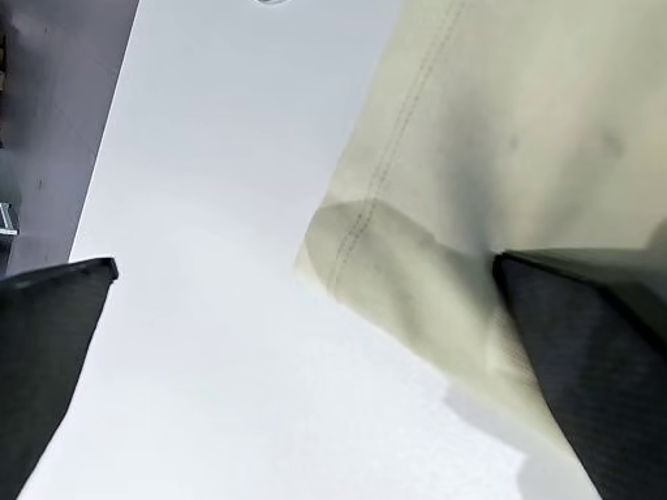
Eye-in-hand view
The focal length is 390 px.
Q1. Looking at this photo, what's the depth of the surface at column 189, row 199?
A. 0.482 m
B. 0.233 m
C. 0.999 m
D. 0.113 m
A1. B.

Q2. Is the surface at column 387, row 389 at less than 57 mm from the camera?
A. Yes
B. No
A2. B.

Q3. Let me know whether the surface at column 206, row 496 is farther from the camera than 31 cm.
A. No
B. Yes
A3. A.

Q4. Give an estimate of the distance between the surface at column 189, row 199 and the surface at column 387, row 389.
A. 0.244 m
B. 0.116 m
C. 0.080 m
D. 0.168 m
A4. D.

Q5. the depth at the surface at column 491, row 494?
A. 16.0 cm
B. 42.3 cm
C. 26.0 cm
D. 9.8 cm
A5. D.

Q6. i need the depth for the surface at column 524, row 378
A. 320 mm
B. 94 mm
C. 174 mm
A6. B.

